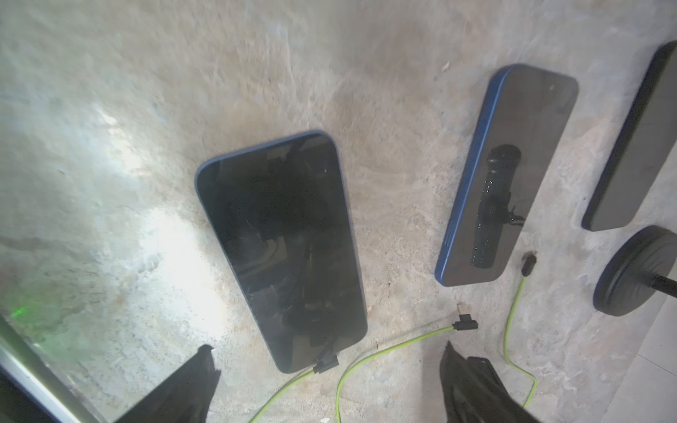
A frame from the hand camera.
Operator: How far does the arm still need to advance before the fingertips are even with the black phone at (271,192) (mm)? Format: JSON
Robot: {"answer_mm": 51}
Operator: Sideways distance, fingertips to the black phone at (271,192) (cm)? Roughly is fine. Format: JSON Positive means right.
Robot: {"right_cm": -3}
